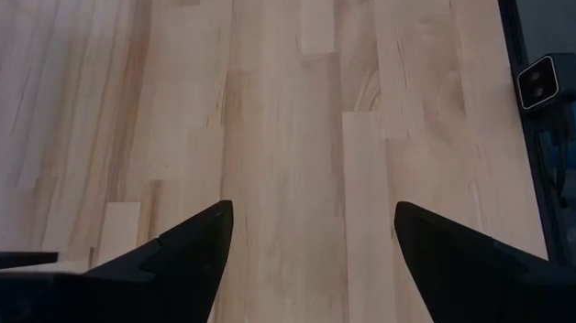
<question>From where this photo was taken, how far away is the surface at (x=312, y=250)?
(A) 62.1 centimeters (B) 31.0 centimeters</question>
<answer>(B)</answer>
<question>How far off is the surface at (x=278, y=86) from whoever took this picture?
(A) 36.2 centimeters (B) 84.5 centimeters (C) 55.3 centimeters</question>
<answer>(A)</answer>
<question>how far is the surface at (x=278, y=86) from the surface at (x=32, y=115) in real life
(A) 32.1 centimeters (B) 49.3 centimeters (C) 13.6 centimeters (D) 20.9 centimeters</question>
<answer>(A)</answer>
